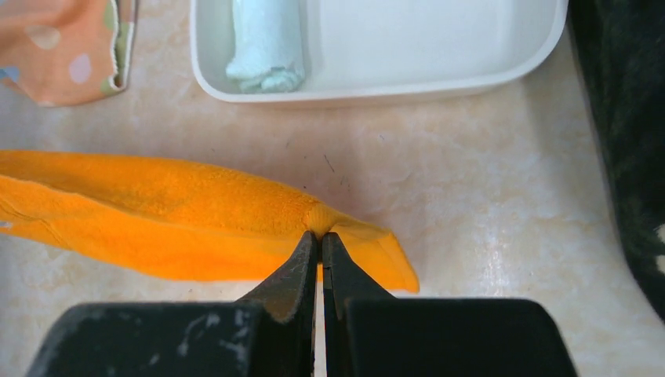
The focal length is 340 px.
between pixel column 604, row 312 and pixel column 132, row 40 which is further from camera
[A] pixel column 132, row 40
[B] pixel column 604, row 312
A
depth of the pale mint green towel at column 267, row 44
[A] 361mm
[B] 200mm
A
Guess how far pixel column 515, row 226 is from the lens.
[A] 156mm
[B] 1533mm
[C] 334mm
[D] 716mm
C
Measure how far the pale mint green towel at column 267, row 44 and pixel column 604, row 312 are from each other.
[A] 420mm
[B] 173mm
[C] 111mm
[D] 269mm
A
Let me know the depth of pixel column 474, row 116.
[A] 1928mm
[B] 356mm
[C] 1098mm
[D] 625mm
B
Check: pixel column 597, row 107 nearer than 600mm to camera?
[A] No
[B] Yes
B
